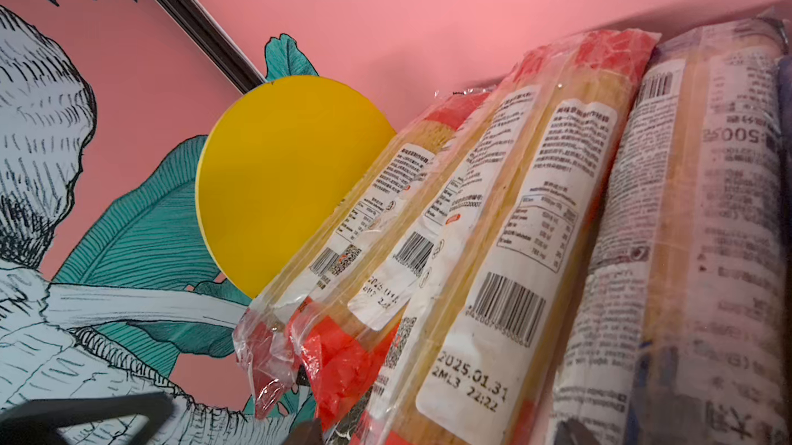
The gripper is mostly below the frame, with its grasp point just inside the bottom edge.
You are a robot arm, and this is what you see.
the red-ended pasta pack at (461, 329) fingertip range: 0.056 m
